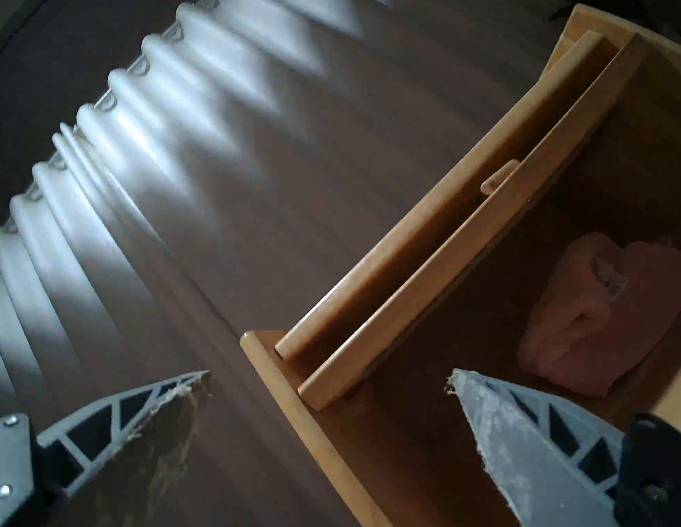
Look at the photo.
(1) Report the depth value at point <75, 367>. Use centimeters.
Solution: 134.7 cm
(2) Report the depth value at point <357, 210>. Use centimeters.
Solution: 121.0 cm
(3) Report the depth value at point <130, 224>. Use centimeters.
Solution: 141.3 cm
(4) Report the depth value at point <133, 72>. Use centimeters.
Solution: 165.9 cm
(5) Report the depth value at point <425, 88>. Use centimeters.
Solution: 125.7 cm
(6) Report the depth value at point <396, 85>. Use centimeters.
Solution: 128.8 cm
